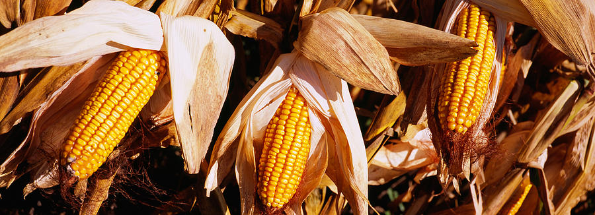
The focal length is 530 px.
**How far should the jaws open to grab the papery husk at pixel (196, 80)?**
59 mm

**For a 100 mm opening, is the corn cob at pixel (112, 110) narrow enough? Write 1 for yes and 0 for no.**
1

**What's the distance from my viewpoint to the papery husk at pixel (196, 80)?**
553 mm

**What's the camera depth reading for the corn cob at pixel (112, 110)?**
550 mm

